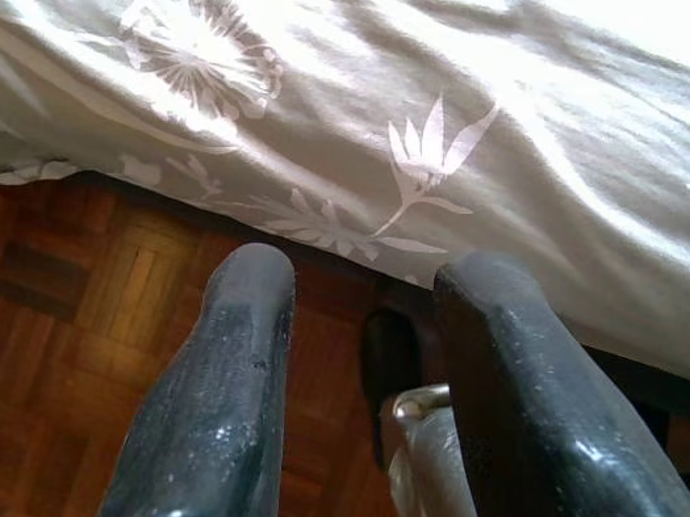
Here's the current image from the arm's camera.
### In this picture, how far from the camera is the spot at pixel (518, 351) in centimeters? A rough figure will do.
7

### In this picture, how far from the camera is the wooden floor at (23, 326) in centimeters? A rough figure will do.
70

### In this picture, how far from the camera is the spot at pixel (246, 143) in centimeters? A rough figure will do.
27

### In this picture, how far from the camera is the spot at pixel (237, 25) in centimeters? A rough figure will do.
25

